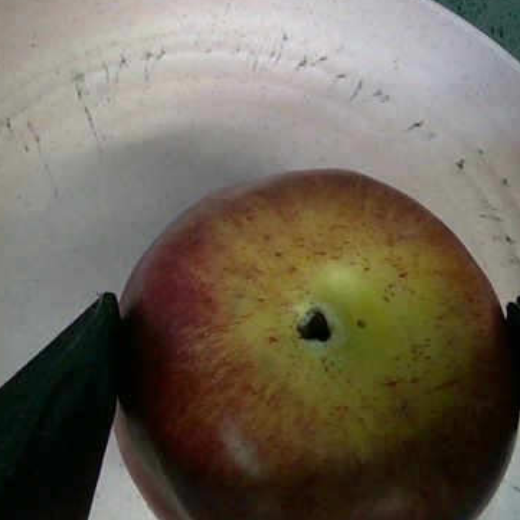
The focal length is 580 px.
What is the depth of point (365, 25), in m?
0.175
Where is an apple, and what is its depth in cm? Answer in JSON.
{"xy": [317, 380], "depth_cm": 8.3}
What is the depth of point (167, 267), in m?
0.096
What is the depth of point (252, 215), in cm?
9.7
